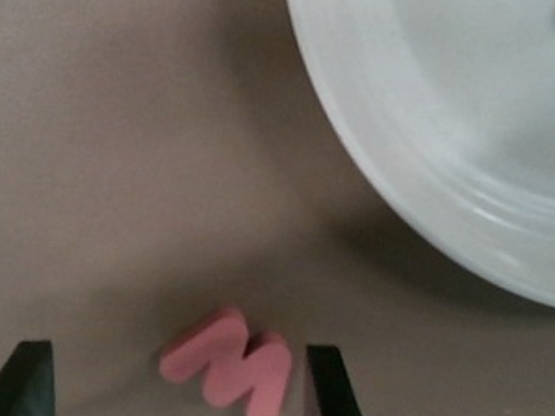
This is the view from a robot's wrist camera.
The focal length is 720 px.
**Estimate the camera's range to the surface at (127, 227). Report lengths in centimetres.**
The surface at (127, 227) sits about 19.0 centimetres away.

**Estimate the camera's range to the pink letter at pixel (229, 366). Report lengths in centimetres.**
The pink letter at pixel (229, 366) sits about 19.6 centimetres away.

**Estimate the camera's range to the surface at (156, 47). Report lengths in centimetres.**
The surface at (156, 47) sits about 17.8 centimetres away.

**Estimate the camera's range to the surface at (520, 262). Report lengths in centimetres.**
The surface at (520, 262) sits about 18.3 centimetres away.

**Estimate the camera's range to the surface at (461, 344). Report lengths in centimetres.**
The surface at (461, 344) sits about 21.1 centimetres away.

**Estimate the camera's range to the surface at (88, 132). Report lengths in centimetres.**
The surface at (88, 132) sits about 18.2 centimetres away.

